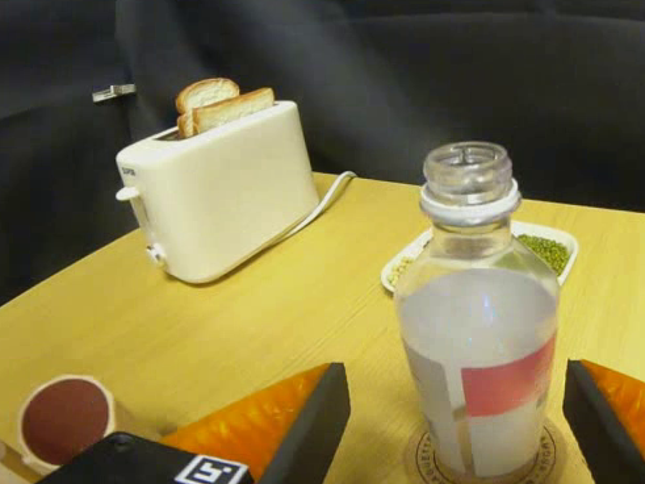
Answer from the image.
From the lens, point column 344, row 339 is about 32 cm away.
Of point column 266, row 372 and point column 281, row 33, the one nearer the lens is point column 266, row 372.
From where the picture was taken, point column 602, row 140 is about 44 cm away.
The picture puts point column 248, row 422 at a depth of 11 cm.
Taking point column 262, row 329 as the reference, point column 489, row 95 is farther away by 15 cm.
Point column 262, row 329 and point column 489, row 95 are 43 cm apart.
